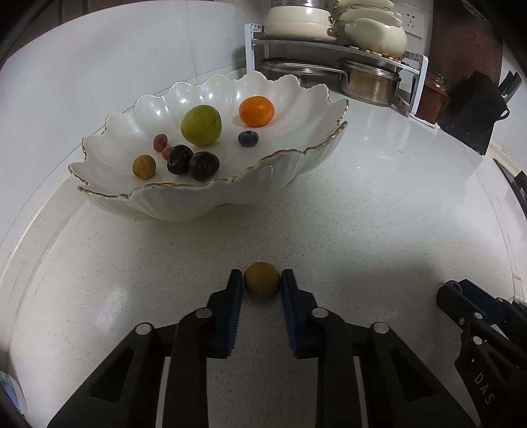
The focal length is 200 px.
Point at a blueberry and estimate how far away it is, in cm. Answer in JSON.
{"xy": [248, 138], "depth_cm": 20.3}
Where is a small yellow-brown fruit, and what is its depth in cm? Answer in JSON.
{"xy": [262, 280], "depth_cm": 11.0}
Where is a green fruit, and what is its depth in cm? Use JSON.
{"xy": [201, 125], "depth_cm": 18.9}
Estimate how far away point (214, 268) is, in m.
0.135
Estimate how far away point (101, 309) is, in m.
0.111
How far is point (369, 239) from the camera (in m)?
0.144
